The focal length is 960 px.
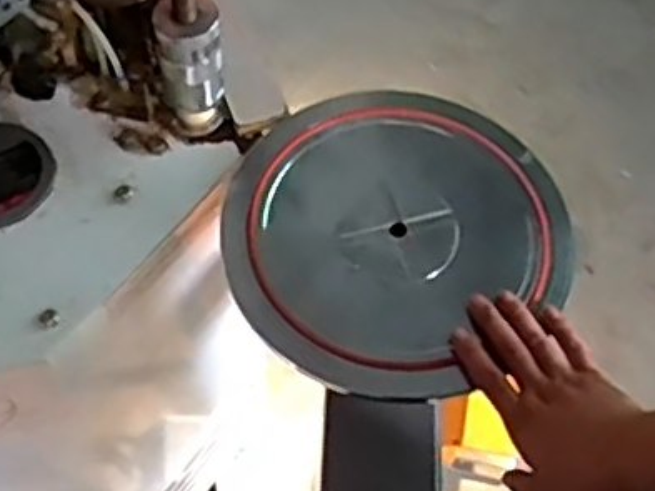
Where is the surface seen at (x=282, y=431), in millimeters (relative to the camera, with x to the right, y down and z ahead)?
(-71, 287, 1493)

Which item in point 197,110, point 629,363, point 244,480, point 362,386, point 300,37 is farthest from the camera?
point 300,37

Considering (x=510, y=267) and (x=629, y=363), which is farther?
(x=629, y=363)

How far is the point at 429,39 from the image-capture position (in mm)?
2192

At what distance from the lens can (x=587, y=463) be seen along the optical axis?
0.660 metres

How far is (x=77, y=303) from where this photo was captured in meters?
0.767

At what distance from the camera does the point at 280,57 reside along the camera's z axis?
2215mm

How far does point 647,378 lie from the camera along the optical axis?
171.3 cm

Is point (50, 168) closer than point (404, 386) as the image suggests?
No

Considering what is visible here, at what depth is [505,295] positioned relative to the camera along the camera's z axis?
2.555 feet

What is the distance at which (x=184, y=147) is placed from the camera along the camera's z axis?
855 mm

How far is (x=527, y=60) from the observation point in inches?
83.84

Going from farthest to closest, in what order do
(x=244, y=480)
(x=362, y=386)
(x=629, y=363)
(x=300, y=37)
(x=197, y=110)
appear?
1. (x=300, y=37)
2. (x=629, y=363)
3. (x=244, y=480)
4. (x=197, y=110)
5. (x=362, y=386)

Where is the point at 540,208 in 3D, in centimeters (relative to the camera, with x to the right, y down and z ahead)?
(18.2, -3.2, 82.5)

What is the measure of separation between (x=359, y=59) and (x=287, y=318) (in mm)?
1513

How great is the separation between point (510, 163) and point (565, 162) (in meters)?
1.174

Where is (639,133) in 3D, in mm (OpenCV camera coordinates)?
(662, -240, 2052)

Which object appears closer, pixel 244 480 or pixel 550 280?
pixel 550 280

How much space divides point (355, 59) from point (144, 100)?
1.399 m

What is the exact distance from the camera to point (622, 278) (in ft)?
6.052

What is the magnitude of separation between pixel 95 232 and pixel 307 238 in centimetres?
17.9

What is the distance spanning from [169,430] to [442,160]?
83.2 centimetres

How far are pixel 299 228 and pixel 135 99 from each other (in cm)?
19.5
